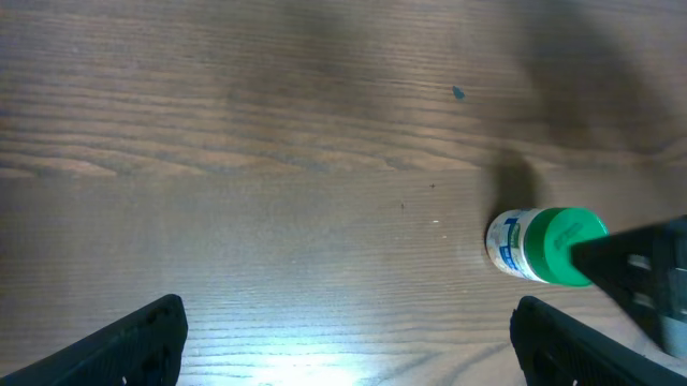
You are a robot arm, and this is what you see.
Find the distance between the green lid near (564, 226) and the camera. I need it in centimeters.
Answer:
Approximately 28.1 centimeters
L/R offset to the green lid near (564, 226) from the tips, in centimeters?
Answer:
Right by 17.7 centimeters
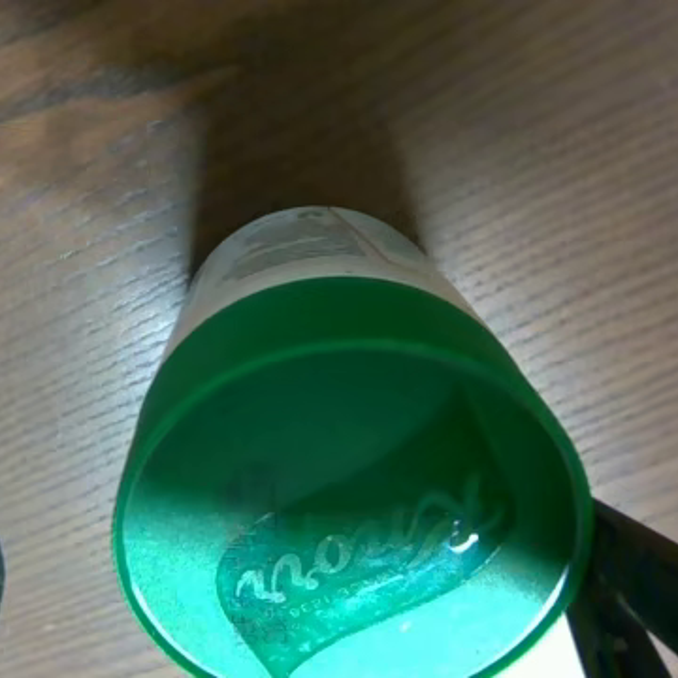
Find the distance between the green lid near (353, 516) and the camera. I need it in centimeters.
Answer:
Approximately 7.9 centimeters
L/R offset to the green lid near (353, 516) from the tips, in centimeters?
Answer:
Right by 1.2 centimeters
